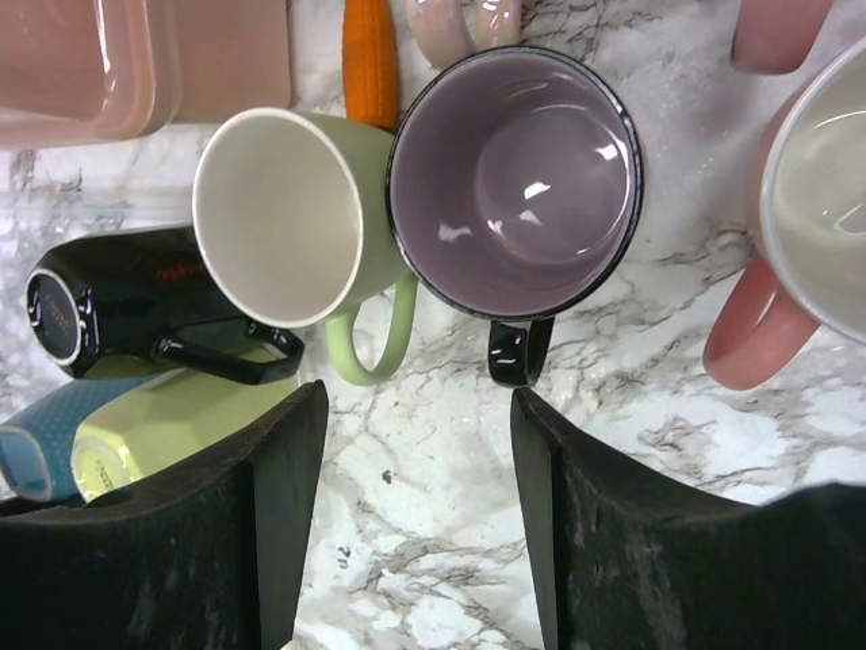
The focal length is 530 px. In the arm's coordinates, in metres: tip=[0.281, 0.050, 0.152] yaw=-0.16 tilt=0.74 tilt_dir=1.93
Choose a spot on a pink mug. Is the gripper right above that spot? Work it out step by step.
Pink mug: at (804, 280)
Where the gripper would land: (489, 343)
Gap right in the picture ≈ 0.095 m
Gap up in the picture ≈ 0.032 m
Picture right, in the arm's axes = (cos(yaw), sin(yaw)) = (cos(-0.16), sin(-0.16)) = (0.987, -0.159)
Picture up, in the arm's axes = (-sin(yaw), cos(yaw)) = (0.159, 0.987)
Move = gap right × picture right + gap up × picture up = 0.095 × (0.987, -0.159) + 0.032 × (0.159, 0.987) = (0.099, 0.016) m
Target = tip + move = (0.281, 0.050) + (0.099, 0.016) = (0.380, 0.066) m
Length of the move = √(0.099² + 0.016²) = 0.100 m
Lined up (within 0.02 m)? 0.100 ≥ 0.02, so no
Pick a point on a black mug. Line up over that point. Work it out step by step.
Black mug: at (127, 304)
Where the gripper would land: (489, 343)
Gap right in the picture ≈ -0.169 m
Gap up in the picture ≈ 0.009 m
Picture right, in the arm's axes = (cos(yaw), sin(yaw)) = (cos(-0.16), sin(-0.16)) = (0.987, -0.159)
Picture up, in the arm's axes = (-sin(yaw), cos(yaw)) = (0.159, 0.987)
Move = gap right × picture right + gap up × picture up = -0.169 × (0.987, -0.159) + 0.009 × (0.159, 0.987) = (-0.165, 0.036) m
Target = tip + move = (0.281, 0.050) + (-0.165, 0.036) = (0.116, 0.086) m
Length of the move = √((-0.165)² + 0.036²) = 0.169 m
Lined up already (within 0.02 m)? 0.169 ≥ 0.02, so no
